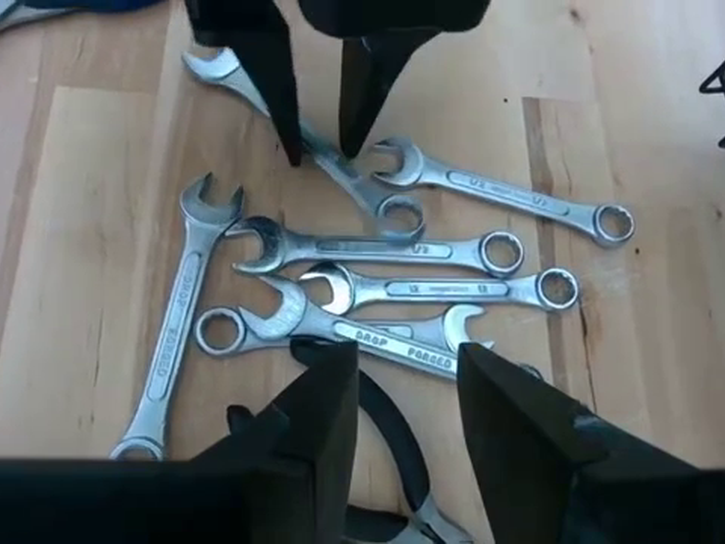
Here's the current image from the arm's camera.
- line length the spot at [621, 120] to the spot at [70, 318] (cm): 28
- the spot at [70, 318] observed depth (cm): 19
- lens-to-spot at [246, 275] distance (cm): 20
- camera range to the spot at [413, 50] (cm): 18
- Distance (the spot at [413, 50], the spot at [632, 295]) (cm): 15
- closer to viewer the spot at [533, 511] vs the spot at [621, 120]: spot at [533, 511]
